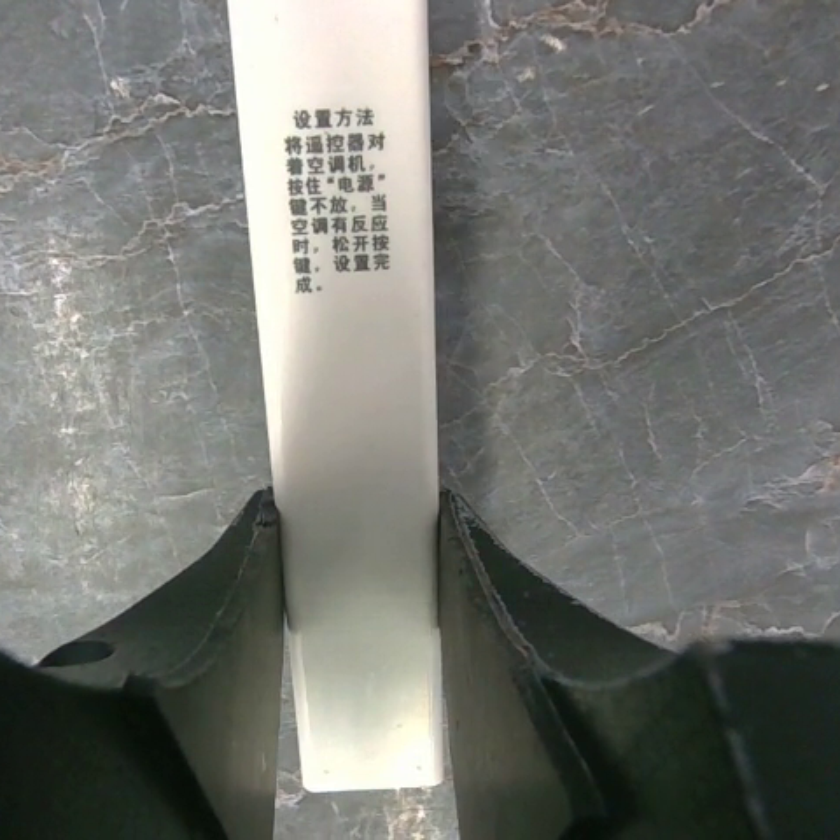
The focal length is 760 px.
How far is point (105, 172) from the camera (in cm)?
14.1
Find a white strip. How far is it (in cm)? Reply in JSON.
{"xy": [328, 53], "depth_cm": 11.3}
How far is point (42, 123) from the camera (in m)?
0.138
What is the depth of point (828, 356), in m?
0.156
